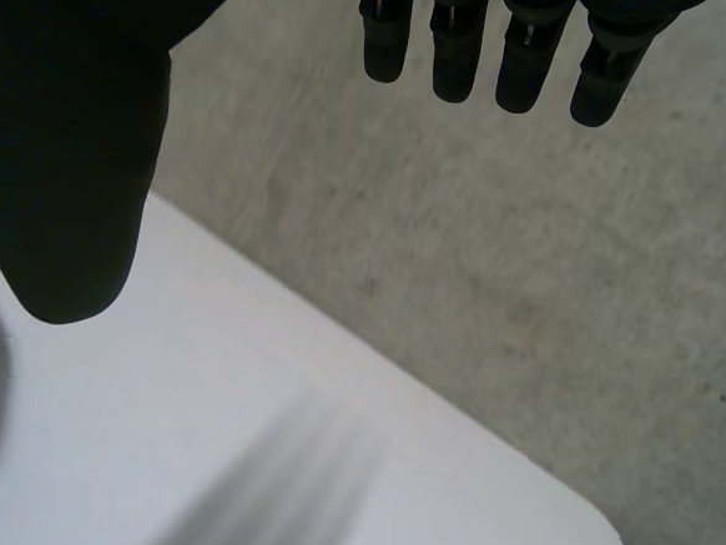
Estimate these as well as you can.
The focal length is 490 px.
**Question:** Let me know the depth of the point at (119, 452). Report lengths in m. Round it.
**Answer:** 0.32 metres

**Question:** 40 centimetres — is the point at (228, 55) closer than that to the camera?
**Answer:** no

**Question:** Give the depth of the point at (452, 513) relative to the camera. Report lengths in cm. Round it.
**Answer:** 46 centimetres

